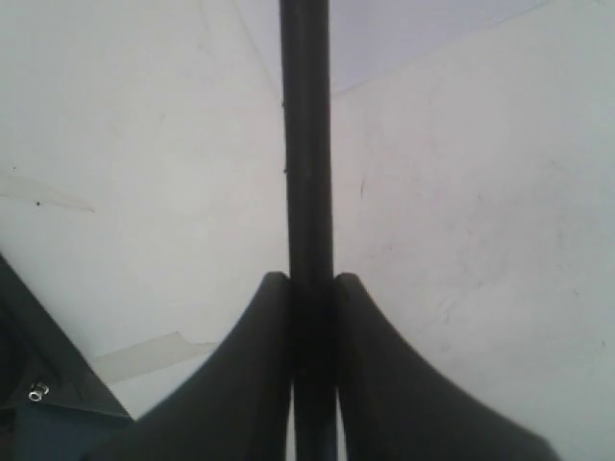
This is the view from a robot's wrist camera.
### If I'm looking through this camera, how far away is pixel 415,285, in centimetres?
About 24.2 centimetres.

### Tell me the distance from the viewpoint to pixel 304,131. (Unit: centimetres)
About 10.2 centimetres.

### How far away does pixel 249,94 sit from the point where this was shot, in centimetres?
About 20.0 centimetres.

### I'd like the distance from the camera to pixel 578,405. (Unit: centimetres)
About 27.8 centimetres.

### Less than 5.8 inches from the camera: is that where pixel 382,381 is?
Yes.

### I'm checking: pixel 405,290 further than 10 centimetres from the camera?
Yes.

